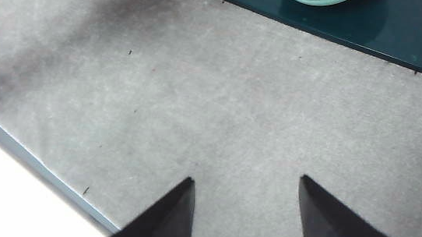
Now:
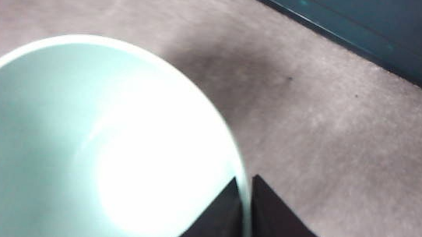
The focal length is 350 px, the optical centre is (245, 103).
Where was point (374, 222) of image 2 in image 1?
[347, 121]
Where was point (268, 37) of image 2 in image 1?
[287, 39]
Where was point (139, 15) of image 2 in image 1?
[219, 35]
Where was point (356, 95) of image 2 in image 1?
[335, 61]
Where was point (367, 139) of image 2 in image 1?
[342, 81]
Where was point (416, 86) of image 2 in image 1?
[366, 54]
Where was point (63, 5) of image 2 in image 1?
[178, 34]
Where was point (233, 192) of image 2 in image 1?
on the gripper
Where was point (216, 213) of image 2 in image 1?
on the gripper
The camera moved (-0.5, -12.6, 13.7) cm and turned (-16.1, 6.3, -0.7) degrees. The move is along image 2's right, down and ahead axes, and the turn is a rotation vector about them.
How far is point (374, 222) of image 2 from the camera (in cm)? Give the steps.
Same point in image 1: (347, 121)
Lens distortion: small
Without the rotation = (347, 121) rotated by (16.1, -6.3, 0.7) degrees = (309, 23)
Disparity in y = 23 - 222 = -199 px
Pixels from centre = 23 - 103 = -80 px
Depth = (focal length * move down - pixels from centre * move ahead) / disparity = (350 * (-12.6) - (-80) * 13.7) / (-199) = (-4410 - (-1096)) / (-199) = -3314 / (-199) = 16.7 cm
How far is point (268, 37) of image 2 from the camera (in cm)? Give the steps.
Same point in image 1: (287, 39)
Lens distortion: small
Without the rotation = (287, 39) rotated by (16.1, -6.3, 0.7) degrees = (252, -70)
Disparity in y = -70 - 37 = -107 px
Pixels from centre = -70 - 103 = -173 px
Depth = (focal length * move down - pixels from centre * move ahead) / disparity = (350 * (-12.6) - (-173) * 13.7) / (-107) = (-4410 - (-2370.1)) / (-107) = -2039.9 / (-107) = 19.1 cm
